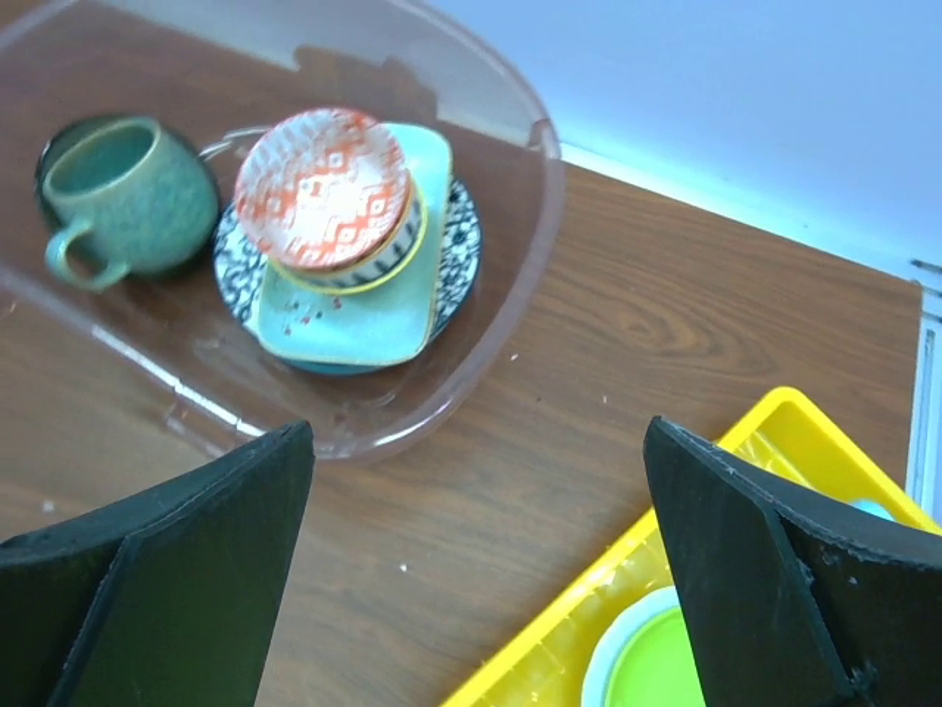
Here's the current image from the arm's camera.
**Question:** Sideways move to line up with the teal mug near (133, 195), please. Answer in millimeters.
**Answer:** left 248 mm

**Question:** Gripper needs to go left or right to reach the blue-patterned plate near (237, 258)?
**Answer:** left

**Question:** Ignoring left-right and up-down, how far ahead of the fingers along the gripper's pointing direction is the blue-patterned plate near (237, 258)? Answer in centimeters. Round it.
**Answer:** 28 cm

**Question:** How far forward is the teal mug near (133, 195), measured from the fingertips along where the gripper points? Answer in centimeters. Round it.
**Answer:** 27 cm

